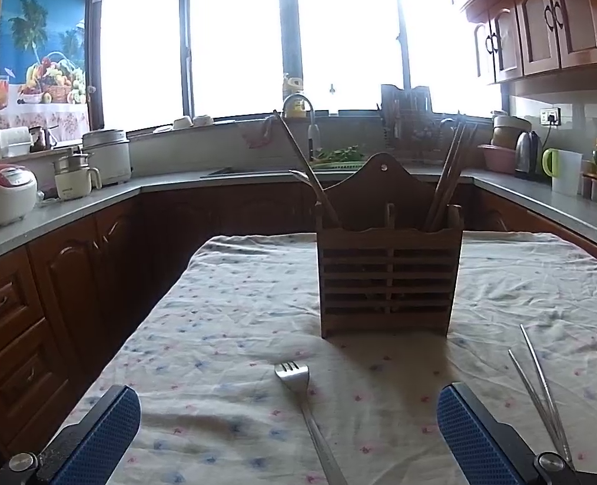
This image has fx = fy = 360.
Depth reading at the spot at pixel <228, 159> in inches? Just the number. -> 77.0
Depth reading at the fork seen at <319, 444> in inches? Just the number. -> 9.0
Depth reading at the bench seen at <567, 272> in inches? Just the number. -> 19.9
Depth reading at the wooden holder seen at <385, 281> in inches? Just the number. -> 13.9
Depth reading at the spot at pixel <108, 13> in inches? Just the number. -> 75.3
